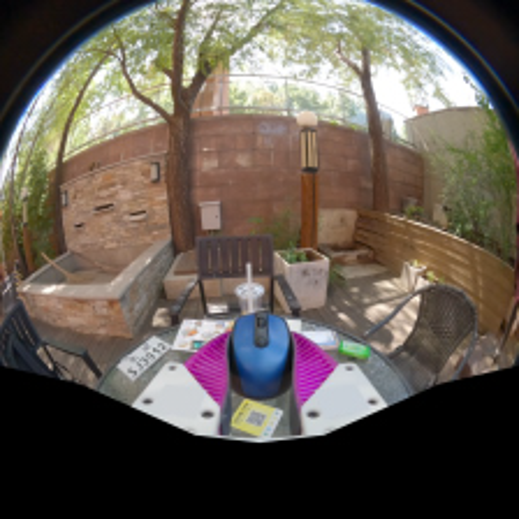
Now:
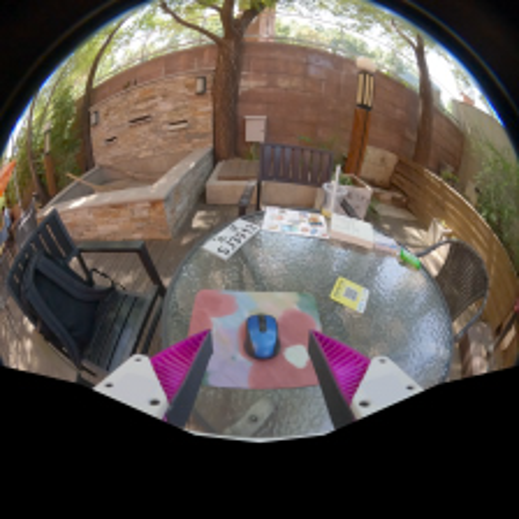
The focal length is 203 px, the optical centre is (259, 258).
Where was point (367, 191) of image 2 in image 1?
[324, 262]
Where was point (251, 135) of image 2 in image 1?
[207, 223]
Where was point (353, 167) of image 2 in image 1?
[308, 240]
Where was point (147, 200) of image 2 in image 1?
[104, 299]
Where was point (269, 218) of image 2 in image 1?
[182, 335]
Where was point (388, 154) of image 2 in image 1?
[346, 211]
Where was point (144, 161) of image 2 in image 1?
[110, 252]
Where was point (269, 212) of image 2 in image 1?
[185, 325]
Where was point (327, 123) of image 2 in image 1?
[281, 197]
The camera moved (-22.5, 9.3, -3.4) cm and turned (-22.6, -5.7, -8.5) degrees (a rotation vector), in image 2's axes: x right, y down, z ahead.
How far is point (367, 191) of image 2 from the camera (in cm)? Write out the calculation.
Match in image 1: (324, 262)
Lens distortion: too large to triangulate
Depth by eye ≈ 164.8 cm
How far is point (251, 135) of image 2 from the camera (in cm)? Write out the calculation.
Match in image 1: (207, 223)
Lens distortion: too large to triangulate
Depth by eye ≈ 274.5 cm
